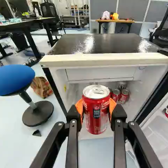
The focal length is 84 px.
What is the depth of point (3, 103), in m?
1.075
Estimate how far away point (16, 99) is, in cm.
112.2
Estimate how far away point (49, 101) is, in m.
1.110
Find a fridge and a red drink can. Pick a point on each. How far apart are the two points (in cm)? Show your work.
Fridge: at (105, 60), depth: about 26.1 cm
Red drink can: at (96, 120), depth: about 15.9 cm
Offset in the image plane: about 15.0 cm
Depth offset = 26.1 - 15.9 = 10.2 cm
Straight-line distance = sqrt(offset in the image plane^2 + depth offset^2) = sqrt(15.0^2 + 10.2^2) = 18.1 cm
